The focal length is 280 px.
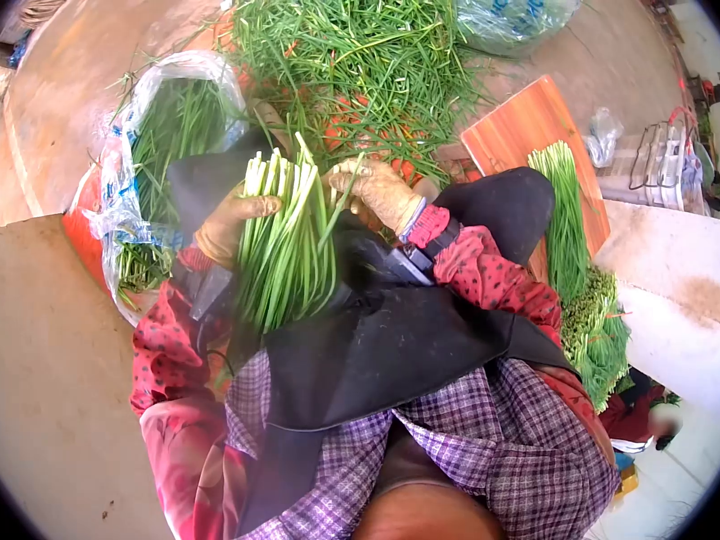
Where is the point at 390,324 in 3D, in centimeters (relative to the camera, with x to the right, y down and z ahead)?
(2.9, 5.2, 25.7)

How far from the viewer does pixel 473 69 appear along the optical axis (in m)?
0.715

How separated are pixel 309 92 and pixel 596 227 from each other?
37.79 inches

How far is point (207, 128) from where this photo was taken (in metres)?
0.462

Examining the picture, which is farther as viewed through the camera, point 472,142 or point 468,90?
point 468,90

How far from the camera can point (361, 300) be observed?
406 mm

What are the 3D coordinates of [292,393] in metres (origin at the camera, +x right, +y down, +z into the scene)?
(-0.058, 0.107, 0.216)

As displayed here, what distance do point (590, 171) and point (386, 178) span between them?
0.710 metres

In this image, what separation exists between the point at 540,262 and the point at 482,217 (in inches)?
12.65

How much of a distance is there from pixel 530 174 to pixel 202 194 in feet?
1.692

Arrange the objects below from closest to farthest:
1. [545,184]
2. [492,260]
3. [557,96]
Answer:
[492,260], [545,184], [557,96]

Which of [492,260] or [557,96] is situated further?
[557,96]

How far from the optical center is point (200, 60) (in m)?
0.378

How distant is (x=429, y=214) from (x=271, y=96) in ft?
2.031

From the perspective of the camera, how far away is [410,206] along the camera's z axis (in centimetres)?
31.5

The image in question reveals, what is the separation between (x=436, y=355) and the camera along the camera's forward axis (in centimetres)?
22.2

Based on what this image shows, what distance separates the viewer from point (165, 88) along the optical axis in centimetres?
39.9

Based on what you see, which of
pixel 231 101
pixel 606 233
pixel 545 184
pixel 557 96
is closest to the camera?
pixel 545 184

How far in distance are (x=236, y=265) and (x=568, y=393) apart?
39.3 cm

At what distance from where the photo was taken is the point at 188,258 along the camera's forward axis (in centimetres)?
28.5

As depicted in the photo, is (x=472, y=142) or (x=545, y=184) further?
(x=472, y=142)

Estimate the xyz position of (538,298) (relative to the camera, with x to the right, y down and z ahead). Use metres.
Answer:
(0.225, 0.039, 0.296)

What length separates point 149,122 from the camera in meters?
0.394
